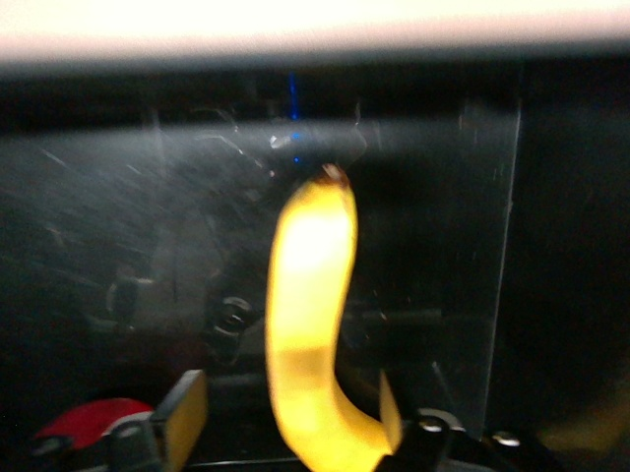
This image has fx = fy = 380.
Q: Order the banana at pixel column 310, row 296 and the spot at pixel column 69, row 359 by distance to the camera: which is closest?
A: The banana at pixel column 310, row 296 is closest.
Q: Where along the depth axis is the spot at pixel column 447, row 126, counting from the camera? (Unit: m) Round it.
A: 0.18m or so.
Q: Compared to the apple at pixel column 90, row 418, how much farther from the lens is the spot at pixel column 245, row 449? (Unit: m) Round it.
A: Depth difference is 0.05m.
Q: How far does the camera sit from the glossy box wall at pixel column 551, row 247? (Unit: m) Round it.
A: The glossy box wall at pixel column 551, row 247 sits about 0.18m away.
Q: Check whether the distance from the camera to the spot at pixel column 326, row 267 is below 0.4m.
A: Yes.
